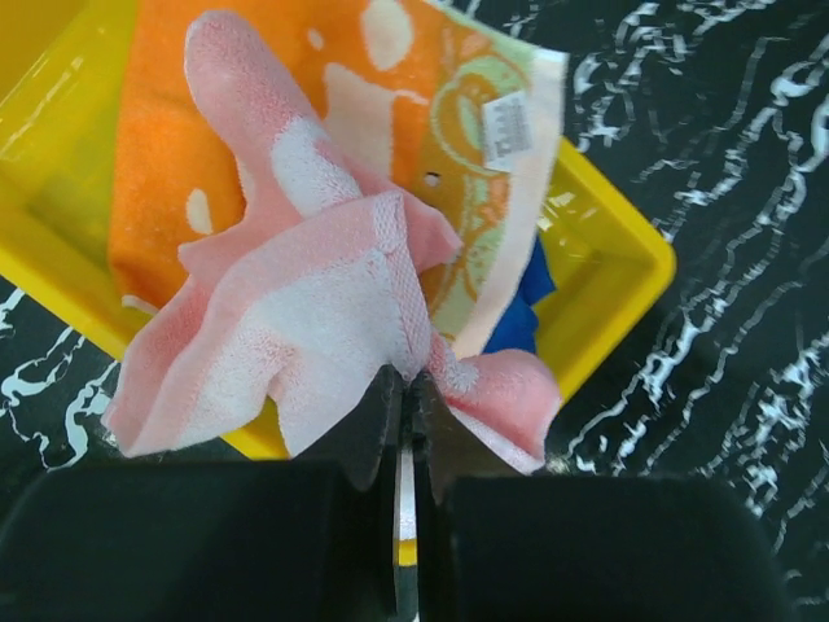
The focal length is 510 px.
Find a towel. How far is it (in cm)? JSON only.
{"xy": [398, 77], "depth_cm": 24.7}
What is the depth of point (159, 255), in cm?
29.3
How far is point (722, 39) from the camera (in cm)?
34.2
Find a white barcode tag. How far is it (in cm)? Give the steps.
Pixel: (508, 136)
Edges: (506, 96), (509, 172)
Size in the image = sqrt((509 - 506)^2 + (172 - 96)^2) = 76 px
Physical size ≈ 3.7 cm
Distance = focal length * physical size / size in the image = 510 * 3.7 / 76 = 24.8 cm
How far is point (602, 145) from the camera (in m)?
0.341
